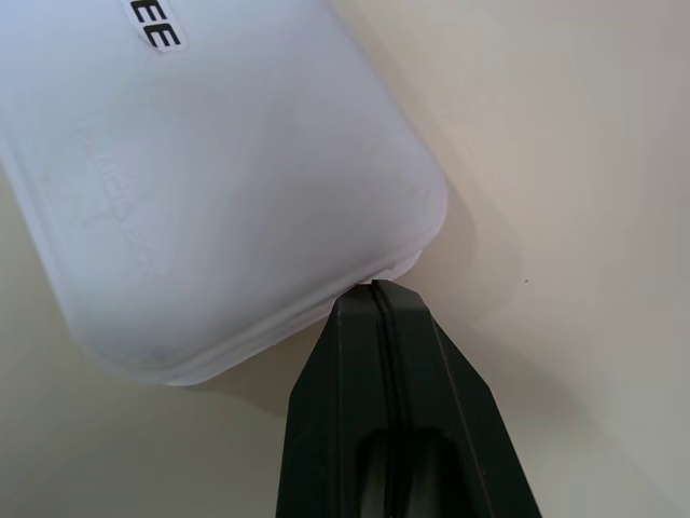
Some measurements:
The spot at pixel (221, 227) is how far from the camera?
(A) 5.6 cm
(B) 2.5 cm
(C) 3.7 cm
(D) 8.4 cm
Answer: (D)
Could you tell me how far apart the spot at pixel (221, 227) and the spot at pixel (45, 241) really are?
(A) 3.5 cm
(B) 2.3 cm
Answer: (A)
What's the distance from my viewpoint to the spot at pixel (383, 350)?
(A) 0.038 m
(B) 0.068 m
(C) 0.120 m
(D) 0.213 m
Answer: (B)
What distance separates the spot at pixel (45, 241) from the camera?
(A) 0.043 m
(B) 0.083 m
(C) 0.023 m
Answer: (B)
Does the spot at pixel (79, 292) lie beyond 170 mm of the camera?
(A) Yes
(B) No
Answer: (B)
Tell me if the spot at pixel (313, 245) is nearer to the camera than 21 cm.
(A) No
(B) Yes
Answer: (B)
